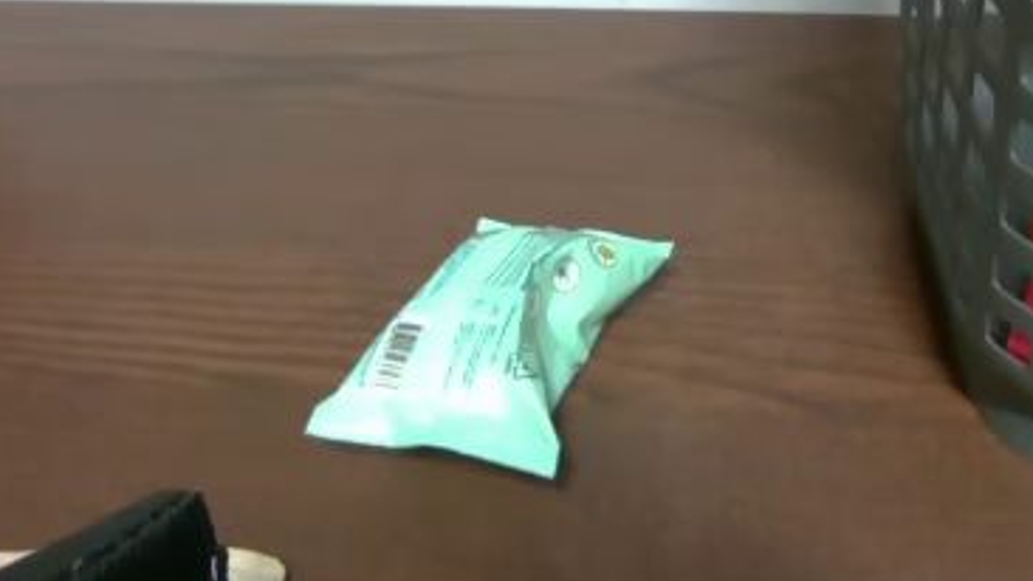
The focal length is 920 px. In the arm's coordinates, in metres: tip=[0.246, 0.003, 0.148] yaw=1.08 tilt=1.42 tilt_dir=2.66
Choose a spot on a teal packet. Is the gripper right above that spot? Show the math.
Teal packet: at (455, 387)
Going straight down, the gripper lands: below the image
Gap right in the image ≈ -0.061 m
Gap up in the image ≈ 0.149 m
Image right, in the arm's axes = (cos(yaw), sin(yaw)) = (cos(1.08), sin(1.08)) = (0.471, 0.882)
Image up, in the arm's axes = (-sin(yaw), cos(yaw)) = (-0.882, 0.471)
Move = gap right × image right + gap up × image up = -0.061 × (0.471, 0.882) + 0.149 × (-0.882, 0.471) = (-0.160, 0.016) m
Target = tip + move = (0.246, 0.003) + (-0.160, 0.016) = (0.086, 0.019) m
Length of the move = √((-0.160)² + 0.016²) = 0.161 m
Lined up (within 0.02 m)? 0.161 ≥ 0.02, so no
